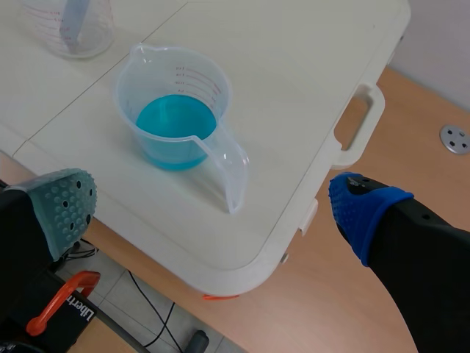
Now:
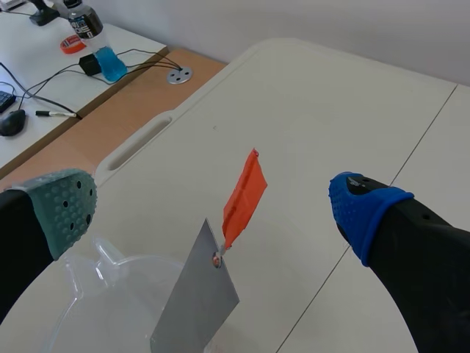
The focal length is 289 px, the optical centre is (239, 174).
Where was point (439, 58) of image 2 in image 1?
out of view
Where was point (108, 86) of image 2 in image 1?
out of view
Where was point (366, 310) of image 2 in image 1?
[194, 18]
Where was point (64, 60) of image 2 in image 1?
out of view
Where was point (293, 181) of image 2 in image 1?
out of view
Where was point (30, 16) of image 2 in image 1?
out of view
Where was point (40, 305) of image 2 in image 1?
out of view
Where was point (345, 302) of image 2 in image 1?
[183, 15]
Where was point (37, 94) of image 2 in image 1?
out of view
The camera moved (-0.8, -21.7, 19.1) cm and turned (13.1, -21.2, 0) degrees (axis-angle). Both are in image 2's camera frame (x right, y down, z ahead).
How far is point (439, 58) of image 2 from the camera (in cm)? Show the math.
Match in image 1: out of view, so can't triangulate
Depth: about 44.0 cm
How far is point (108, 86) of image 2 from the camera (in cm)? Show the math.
Match in image 1: out of view, so can't triangulate
Depth: about 81.3 cm
